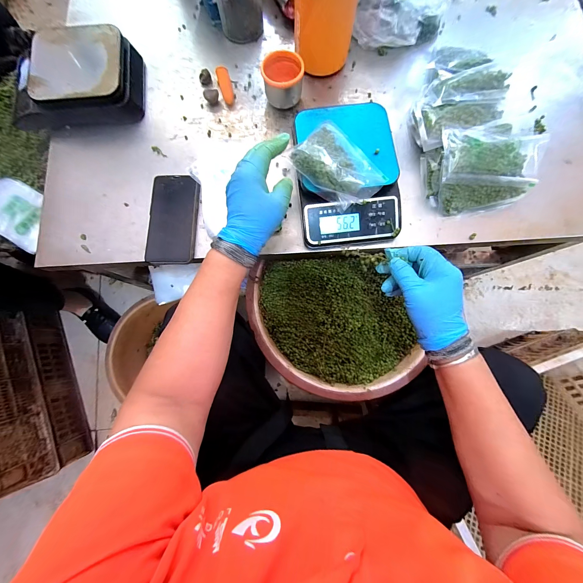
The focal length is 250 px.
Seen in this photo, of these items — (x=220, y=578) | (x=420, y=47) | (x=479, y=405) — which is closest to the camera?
(x=220, y=578)

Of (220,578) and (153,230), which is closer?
(220,578)

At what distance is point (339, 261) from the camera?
0.479 m

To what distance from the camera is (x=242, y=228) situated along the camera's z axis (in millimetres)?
290

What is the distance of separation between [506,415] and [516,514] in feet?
0.296

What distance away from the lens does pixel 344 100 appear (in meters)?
0.461

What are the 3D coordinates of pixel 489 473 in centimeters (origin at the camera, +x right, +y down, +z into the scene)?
(20.7, 19.0, 26.2)

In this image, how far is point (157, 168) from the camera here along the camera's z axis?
0.440m

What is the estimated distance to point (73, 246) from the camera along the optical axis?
0.404 meters

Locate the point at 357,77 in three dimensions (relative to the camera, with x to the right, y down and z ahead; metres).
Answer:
(0.123, -0.401, 0.470)

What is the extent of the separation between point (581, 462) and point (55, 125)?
129.4 centimetres

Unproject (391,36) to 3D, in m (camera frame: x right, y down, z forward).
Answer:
(0.177, -0.450, 0.443)

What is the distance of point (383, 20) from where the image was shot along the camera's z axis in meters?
0.433

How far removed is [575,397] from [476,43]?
2.718ft

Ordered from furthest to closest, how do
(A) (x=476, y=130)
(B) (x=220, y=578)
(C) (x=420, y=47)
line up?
(C) (x=420, y=47) → (A) (x=476, y=130) → (B) (x=220, y=578)

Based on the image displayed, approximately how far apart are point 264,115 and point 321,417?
77.9 cm

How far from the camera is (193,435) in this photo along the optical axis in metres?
0.275

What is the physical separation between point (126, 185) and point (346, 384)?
526mm

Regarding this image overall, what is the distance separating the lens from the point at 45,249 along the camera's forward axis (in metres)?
0.408

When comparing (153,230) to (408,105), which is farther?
(408,105)

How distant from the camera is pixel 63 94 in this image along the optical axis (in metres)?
0.413

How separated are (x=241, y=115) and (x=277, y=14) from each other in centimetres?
24.0

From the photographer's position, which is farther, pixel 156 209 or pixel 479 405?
pixel 156 209
